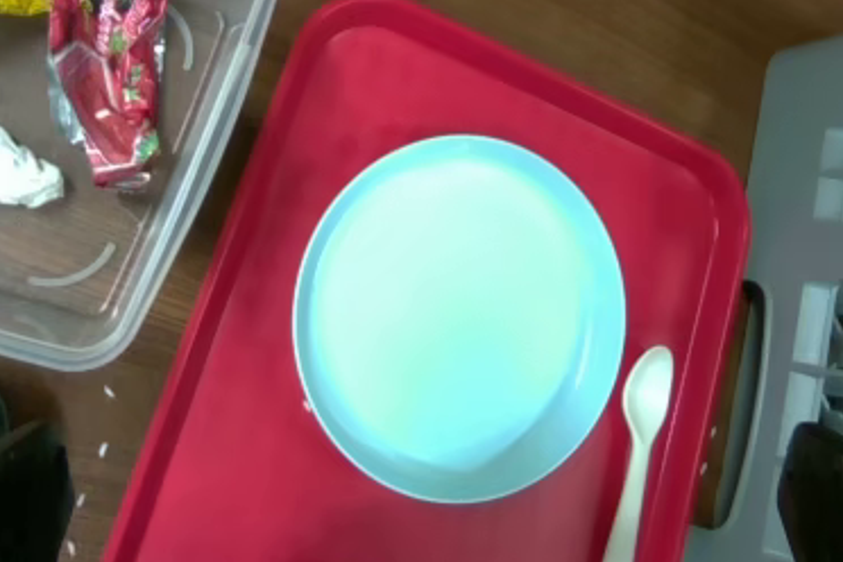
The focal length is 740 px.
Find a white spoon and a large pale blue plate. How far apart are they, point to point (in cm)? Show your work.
White spoon: at (649, 379), depth ≈ 42.5 cm
Large pale blue plate: at (458, 291), depth ≈ 39.4 cm
Offset in the image plane ≈ 12.4 cm
Depth offset = 42.5 - 39.4 = 3.1 cm
Straight-line distance = √(offset in the image plane² + depth offset²) = √(12.4² + 3.1²) = 12.8 cm
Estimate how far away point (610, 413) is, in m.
0.422
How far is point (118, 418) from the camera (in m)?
0.331
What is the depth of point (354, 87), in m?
0.387
